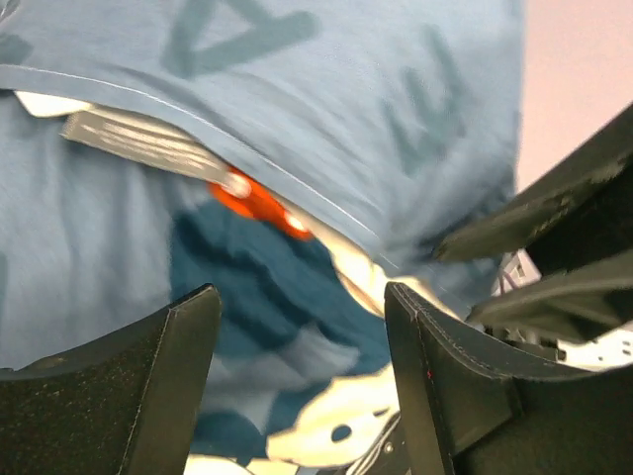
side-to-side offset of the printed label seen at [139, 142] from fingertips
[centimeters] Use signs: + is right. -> -5.8
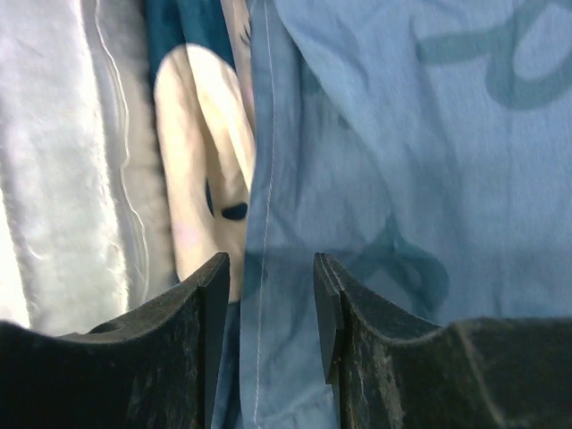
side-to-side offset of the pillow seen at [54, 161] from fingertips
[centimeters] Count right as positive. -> -7.5
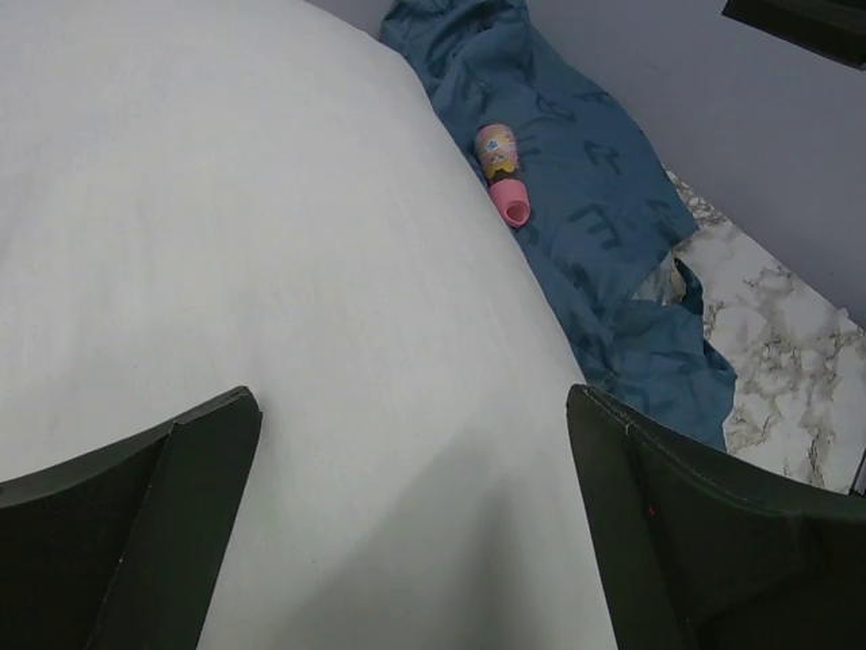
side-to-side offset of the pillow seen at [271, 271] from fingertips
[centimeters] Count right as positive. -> -4.7
